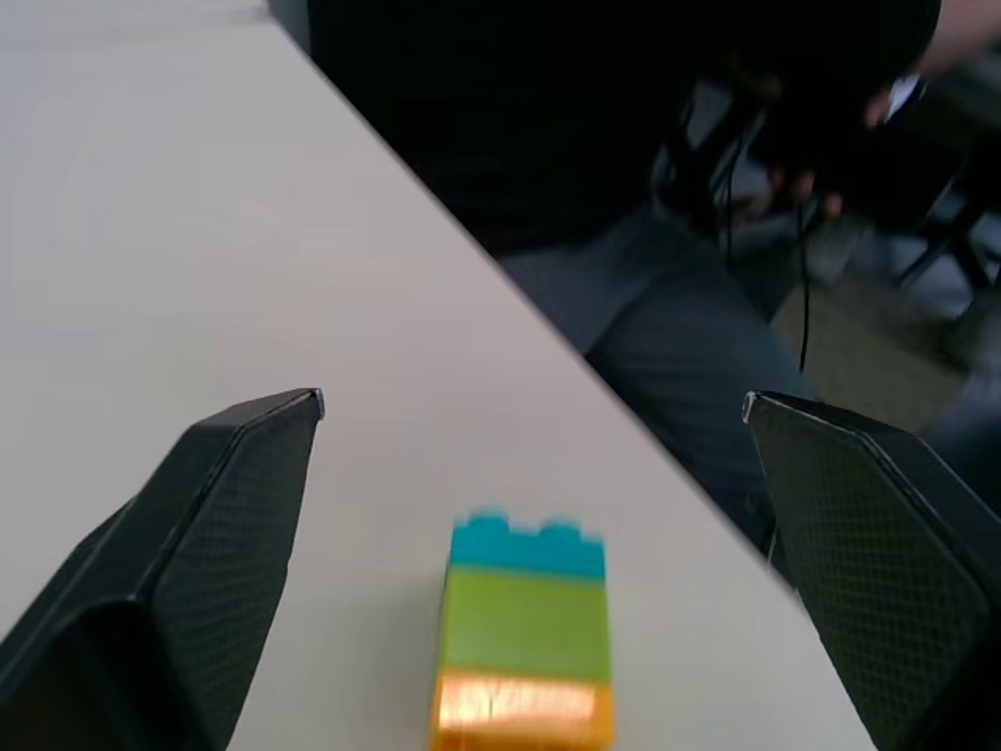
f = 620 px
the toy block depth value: 4 inches
